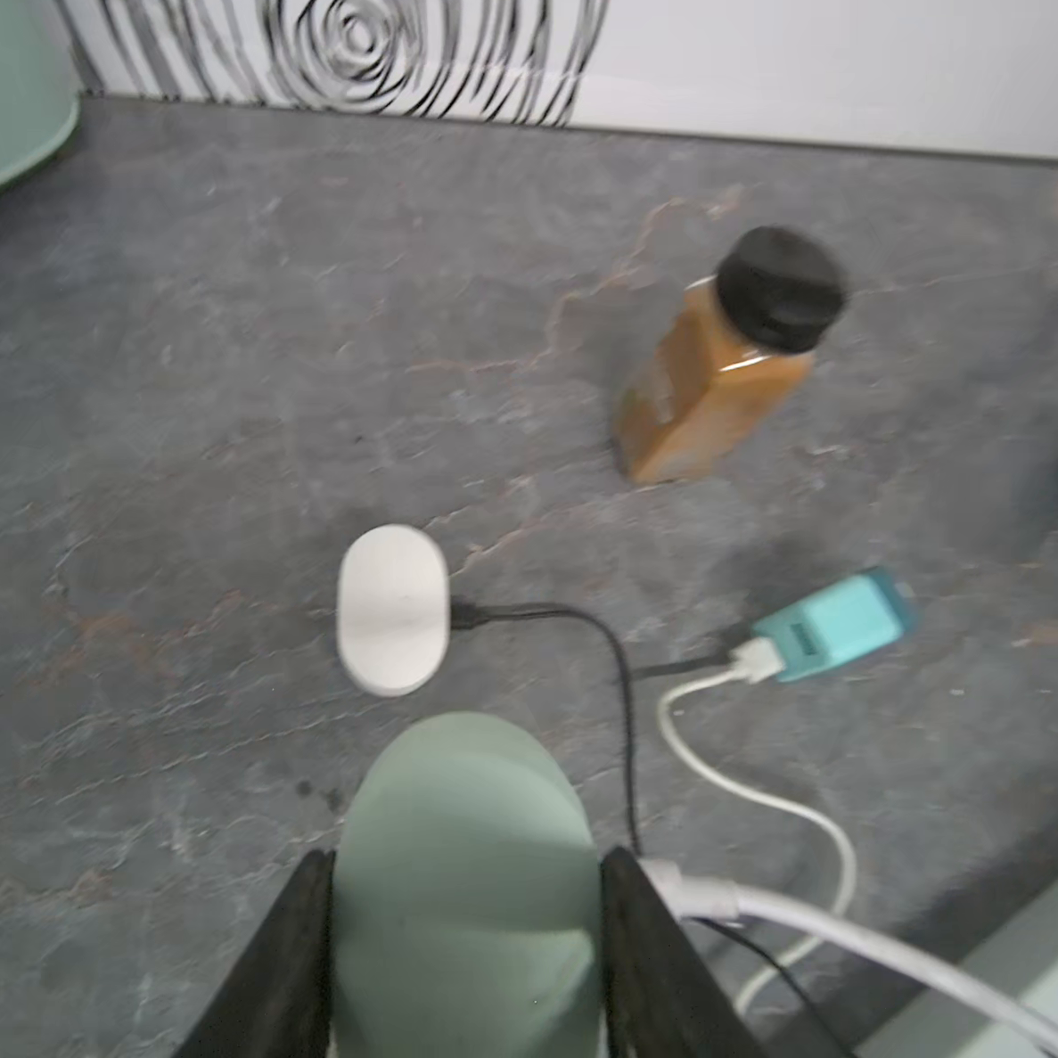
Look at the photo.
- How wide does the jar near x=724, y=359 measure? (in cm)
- 5.0 cm
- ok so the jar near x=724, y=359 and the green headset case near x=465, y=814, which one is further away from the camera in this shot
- the jar
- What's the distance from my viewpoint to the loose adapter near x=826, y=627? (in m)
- 0.229 m
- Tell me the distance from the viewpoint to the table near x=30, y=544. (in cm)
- 23.4 cm
